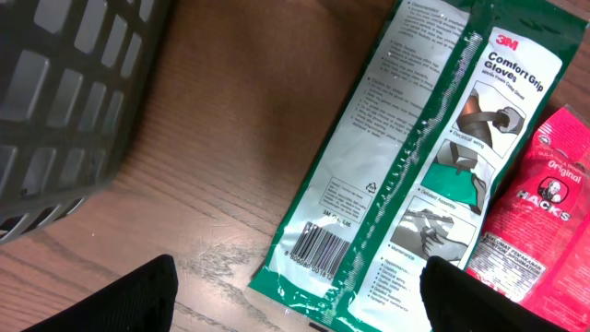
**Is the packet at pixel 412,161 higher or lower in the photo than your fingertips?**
Higher.

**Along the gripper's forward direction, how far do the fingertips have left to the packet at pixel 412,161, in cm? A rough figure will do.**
13 cm.

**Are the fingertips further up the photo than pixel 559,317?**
Yes.

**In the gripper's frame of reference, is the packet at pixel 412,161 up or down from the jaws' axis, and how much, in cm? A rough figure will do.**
Down 2 cm.

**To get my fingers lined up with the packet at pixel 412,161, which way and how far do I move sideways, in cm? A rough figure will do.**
Right 9 cm.

